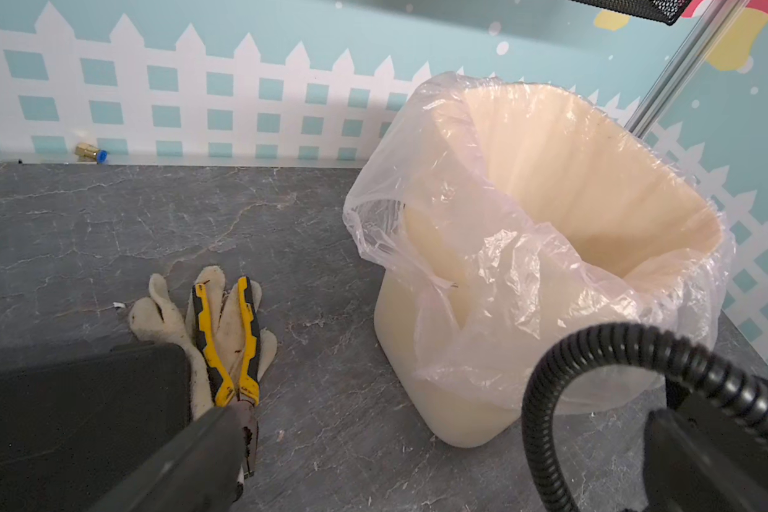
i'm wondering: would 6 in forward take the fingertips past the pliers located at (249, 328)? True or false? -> false
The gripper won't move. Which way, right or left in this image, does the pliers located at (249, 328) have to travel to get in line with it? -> right
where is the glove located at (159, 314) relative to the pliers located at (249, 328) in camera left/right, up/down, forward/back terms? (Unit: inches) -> left: 2.8, up: 0.7, back: 0.8
